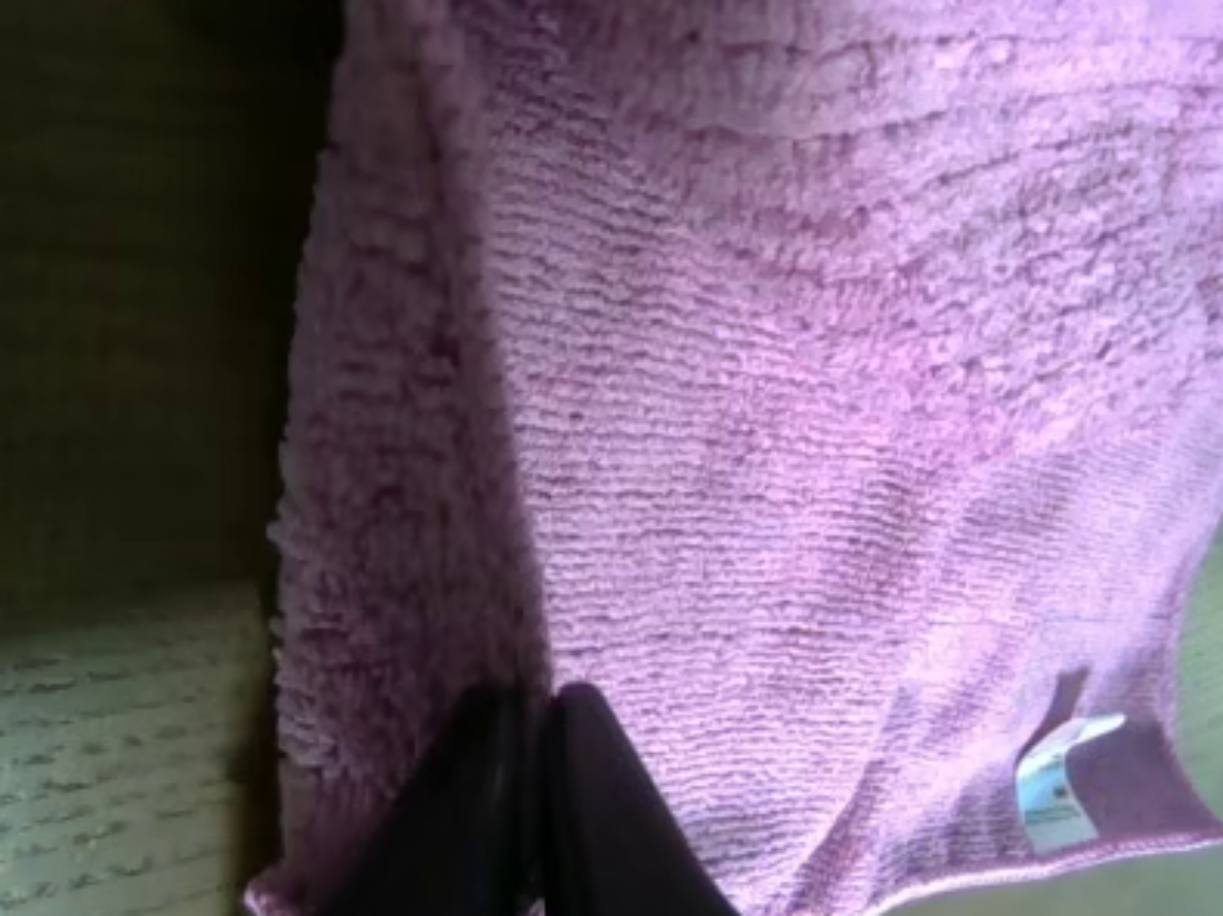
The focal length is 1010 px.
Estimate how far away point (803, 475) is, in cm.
13.7
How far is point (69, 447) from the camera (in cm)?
8.4
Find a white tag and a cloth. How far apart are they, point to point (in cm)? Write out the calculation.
White tag: pixel (1060, 827), depth ≈ 22.5 cm
Cloth: pixel (908, 140), depth ≈ 12.4 cm
Gap in the image plane ≈ 15.1 cm
Depth gap = 22.5 − 12.4 = 10.1 cm
Total distance = √(gap in the image plane² + depth gap²) = √(15.1² + 10.1²) = 18.2 cm
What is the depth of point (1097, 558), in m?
0.21
